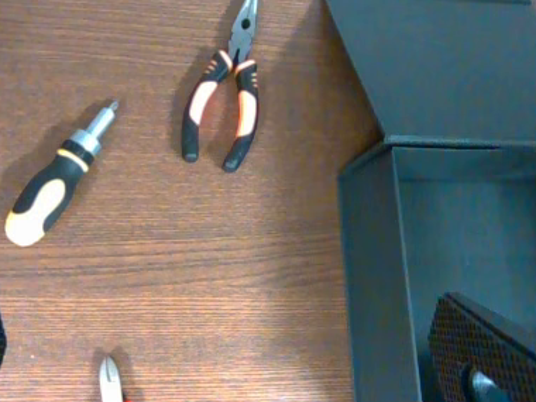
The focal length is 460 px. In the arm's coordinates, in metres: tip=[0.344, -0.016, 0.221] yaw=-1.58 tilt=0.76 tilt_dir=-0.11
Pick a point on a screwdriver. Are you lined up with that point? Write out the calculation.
Screwdriver: pixel (44, 199)
Spot straight below the gripper: (182, 305)
Offset right in the image ~ -0.091 m
Offset up in the image ~ 0.064 m
Image right, in the arm's axes = (cos(yaw), sin(yaw)) = (cos(-1.58), sin(-1.58)) = (-0.009, -1.000)
Image up, in the arm's axes = (-sin(yaw), cos(yaw)) = (1.000, -0.009)
Move = offset right * image right + offset up * image up = -0.091 * (-0.009, -1.000) + 0.064 * (1.000, -0.009) = (0.065, 0.090) m
Target = tip + move = (0.344, -0.016) + (0.065, 0.090) = (0.409, 0.074) m
Length of the move = sqrt(0.065**2 + 0.090**2) = 0.111 m
Lined up (within 0.02 m)? 0.111 >= 0.02, so no
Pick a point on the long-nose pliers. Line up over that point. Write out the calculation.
Long-nose pliers: pixel (229, 61)
Spot straight below the gripper: (182, 305)
Offset right in the image ~ 0.029 m
Offset up in the image ~ 0.179 m
Image right, in the arm's axes = (cos(yaw), sin(yaw)) = (cos(-1.58), sin(-1.58)) = (-0.009, -1.000)
Image up, in the arm's axes = (-sin(yaw), cos(yaw)) = (1.000, -0.009)
Move = offset right * image right + offset up * image up = 0.029 * (-0.009, -1.000) + 0.179 * (1.000, -0.009) = (0.179, -0.031) m
Target = tip + move = (0.344, -0.016) + (0.179, -0.031) = (0.523, -0.047) m
Length of the move = sqrt(0.179**2 + (-0.031)**2) = 0.182 m
Already lined up (within 0.02 m)? 0.182 >= 0.02, so no
